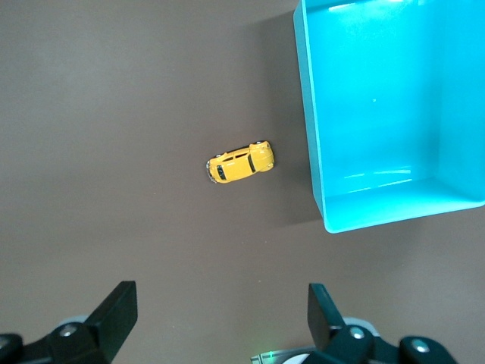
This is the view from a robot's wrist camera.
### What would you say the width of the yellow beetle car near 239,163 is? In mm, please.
47 mm.

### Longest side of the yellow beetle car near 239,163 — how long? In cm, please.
11.0 cm.

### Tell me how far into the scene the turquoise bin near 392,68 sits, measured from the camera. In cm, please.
44.5 cm.

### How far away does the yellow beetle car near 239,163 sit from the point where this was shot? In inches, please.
17.9 in.

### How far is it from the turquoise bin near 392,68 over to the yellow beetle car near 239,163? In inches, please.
10.8 in.

